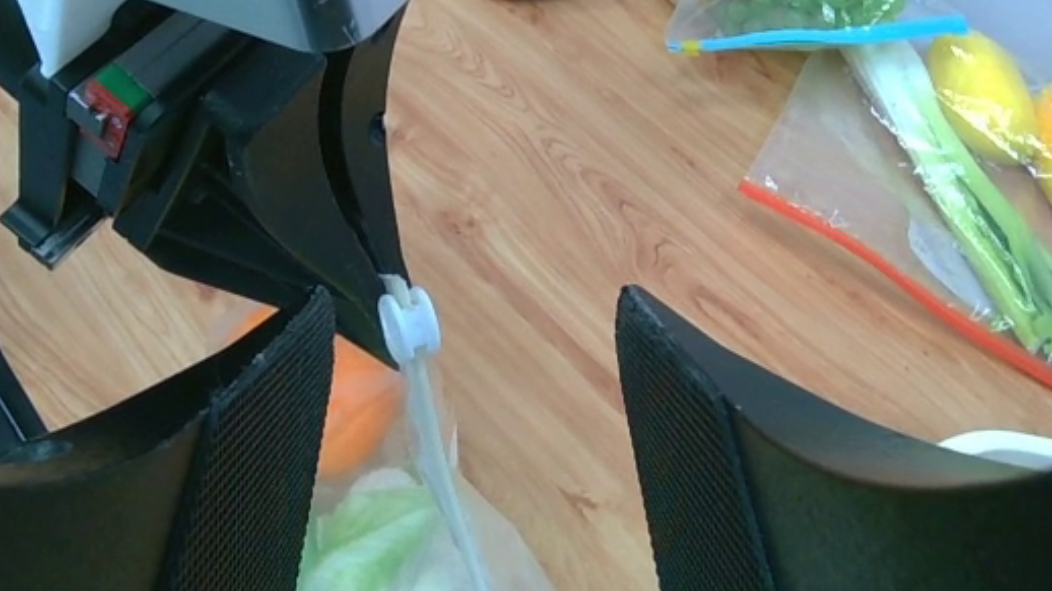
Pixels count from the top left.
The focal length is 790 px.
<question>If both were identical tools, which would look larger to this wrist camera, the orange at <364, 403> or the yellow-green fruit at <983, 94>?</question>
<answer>the orange</answer>
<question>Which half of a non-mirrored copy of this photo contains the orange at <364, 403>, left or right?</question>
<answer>left</answer>
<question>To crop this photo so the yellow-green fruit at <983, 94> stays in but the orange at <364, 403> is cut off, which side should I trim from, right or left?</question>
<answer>left</answer>
